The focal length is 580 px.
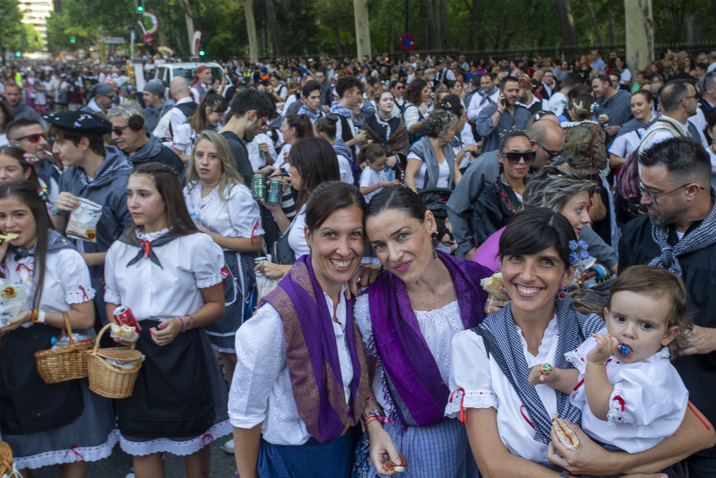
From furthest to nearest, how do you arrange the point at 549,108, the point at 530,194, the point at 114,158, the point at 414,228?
the point at 549,108, the point at 114,158, the point at 530,194, the point at 414,228

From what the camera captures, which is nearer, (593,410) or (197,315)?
(593,410)

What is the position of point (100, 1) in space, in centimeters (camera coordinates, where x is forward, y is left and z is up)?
(6712, 2991, 2762)

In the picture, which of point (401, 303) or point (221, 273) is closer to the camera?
point (401, 303)

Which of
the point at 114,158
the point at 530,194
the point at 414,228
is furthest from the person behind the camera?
the point at 114,158

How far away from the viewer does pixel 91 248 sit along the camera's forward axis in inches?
168

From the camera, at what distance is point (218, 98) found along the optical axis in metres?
7.12

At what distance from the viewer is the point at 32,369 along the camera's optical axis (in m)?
3.27

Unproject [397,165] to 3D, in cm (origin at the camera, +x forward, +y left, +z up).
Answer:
(748, -51, 95)

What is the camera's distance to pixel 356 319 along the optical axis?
100 inches

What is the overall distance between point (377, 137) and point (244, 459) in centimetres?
589

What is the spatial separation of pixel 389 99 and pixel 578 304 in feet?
20.7

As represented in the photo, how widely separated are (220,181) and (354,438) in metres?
2.46

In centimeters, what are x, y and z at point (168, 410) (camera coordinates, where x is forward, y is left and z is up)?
(331, 109, -98)

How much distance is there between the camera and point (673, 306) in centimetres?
222

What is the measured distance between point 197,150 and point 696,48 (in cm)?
2490

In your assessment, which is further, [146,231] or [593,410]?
[146,231]

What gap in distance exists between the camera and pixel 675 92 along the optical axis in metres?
5.51

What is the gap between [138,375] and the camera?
3.30 m

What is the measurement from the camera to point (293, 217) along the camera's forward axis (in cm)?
482

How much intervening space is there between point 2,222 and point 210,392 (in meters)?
1.52

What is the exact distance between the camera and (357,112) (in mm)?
9969

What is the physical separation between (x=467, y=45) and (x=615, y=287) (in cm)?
4484
